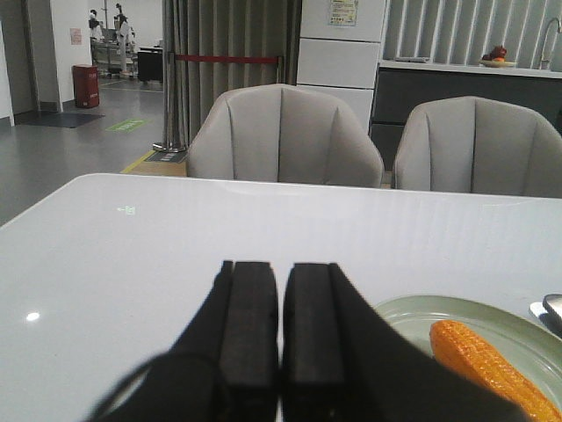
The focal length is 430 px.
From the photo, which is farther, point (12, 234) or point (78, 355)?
point (12, 234)

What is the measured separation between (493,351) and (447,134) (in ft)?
3.008

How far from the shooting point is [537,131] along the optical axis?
1.141 metres

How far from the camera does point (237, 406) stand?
73mm

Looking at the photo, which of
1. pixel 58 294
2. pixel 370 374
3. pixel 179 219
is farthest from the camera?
pixel 179 219

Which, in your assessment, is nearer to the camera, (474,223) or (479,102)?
(474,223)

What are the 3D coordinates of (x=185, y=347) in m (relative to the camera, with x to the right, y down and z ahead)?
(-0.017, 0.028, 0.078)

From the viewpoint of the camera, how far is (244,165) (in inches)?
45.07

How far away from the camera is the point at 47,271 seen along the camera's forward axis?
518 millimetres

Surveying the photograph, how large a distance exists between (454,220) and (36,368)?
0.642 m

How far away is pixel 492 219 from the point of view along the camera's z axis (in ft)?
2.505

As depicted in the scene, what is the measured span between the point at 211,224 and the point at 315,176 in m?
0.531

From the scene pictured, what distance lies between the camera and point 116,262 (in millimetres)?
548

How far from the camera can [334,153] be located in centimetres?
113.2

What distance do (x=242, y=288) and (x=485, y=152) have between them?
4.037 feet

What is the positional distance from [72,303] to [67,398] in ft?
0.455

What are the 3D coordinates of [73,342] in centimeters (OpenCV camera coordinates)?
(-19.2, 13.9, 40.0)

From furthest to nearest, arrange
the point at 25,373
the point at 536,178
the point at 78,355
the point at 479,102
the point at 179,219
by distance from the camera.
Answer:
the point at 479,102, the point at 536,178, the point at 179,219, the point at 78,355, the point at 25,373

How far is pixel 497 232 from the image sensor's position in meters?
0.707

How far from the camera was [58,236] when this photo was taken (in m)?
0.607

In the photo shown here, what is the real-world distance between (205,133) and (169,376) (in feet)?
3.409

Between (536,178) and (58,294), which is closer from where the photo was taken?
(58,294)

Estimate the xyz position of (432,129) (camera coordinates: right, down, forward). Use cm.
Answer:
(40.7, -16.6, 116.7)
